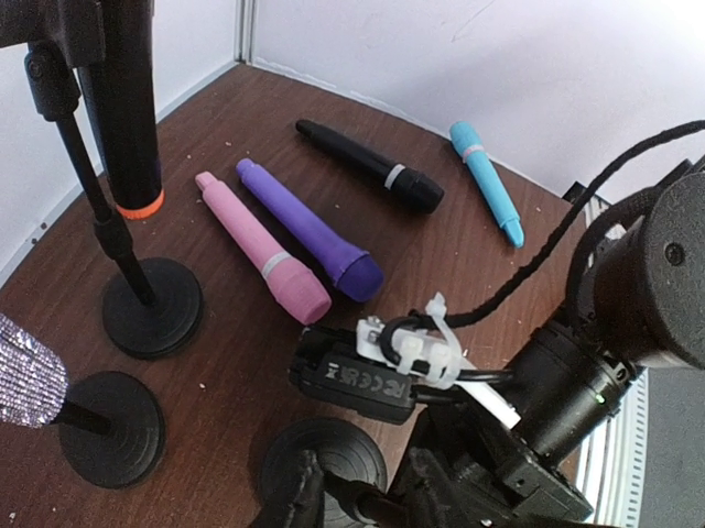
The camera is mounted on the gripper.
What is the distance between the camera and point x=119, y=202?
I'd estimate 183 millimetres.
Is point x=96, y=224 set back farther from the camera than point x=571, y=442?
Yes.
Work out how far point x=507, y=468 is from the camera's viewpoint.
116 millimetres from the camera.
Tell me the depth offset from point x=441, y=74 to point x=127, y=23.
Estimated -468 millimetres.
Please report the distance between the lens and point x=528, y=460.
The camera is 113 millimetres from point x=528, y=460.
